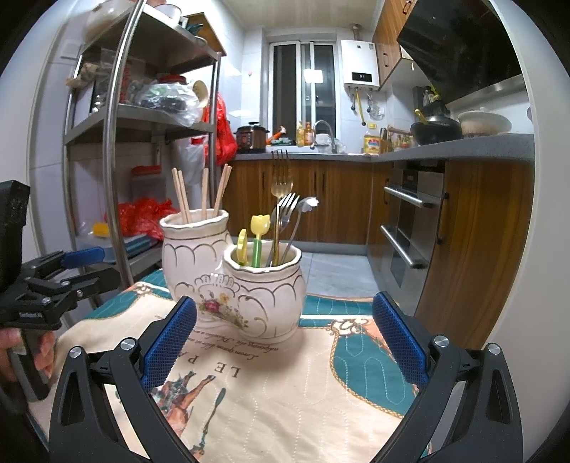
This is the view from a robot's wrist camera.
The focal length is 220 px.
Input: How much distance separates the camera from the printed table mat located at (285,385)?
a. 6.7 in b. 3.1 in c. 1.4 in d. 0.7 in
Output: a
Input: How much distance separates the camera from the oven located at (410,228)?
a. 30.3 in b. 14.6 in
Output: a
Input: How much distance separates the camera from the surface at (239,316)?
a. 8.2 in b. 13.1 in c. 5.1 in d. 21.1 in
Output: a
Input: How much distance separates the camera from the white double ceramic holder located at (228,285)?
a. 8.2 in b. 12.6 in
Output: a
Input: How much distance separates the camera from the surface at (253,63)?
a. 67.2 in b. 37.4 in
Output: a
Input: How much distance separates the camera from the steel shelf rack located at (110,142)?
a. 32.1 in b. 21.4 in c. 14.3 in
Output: c
